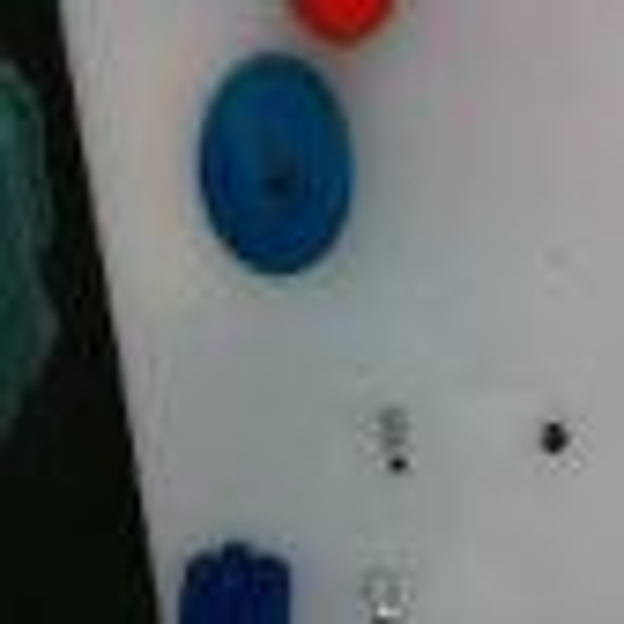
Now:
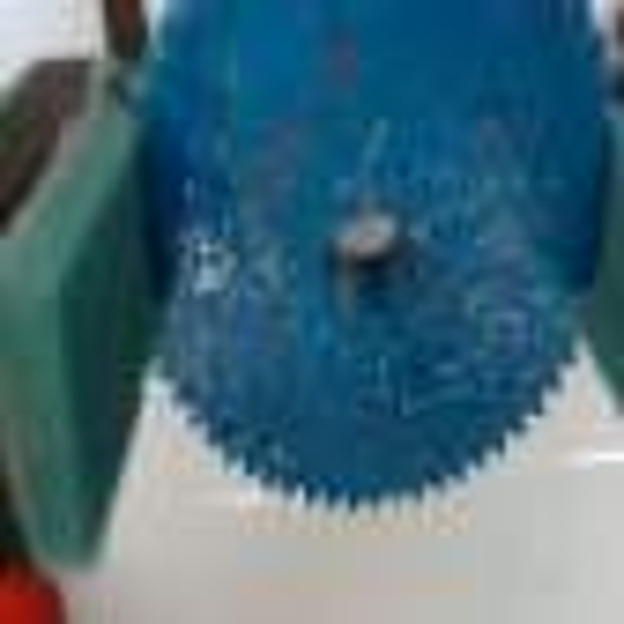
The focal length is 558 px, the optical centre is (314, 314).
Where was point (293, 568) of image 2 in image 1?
out of view
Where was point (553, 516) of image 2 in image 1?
out of view
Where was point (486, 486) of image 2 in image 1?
out of view
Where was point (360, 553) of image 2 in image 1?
out of view
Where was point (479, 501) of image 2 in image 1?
out of view
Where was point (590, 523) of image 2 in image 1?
out of view
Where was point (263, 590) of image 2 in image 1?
out of view
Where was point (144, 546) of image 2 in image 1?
out of view
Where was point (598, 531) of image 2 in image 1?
out of view
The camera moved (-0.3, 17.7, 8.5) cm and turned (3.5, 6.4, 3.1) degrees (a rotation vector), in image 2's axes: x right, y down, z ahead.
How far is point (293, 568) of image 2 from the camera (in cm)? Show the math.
In image 1: out of view, so can't triangulate
Depth by eye ~ 23.1 cm
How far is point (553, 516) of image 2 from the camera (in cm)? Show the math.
In image 1: out of view, so can't triangulate
Depth by eye ~ 22.4 cm
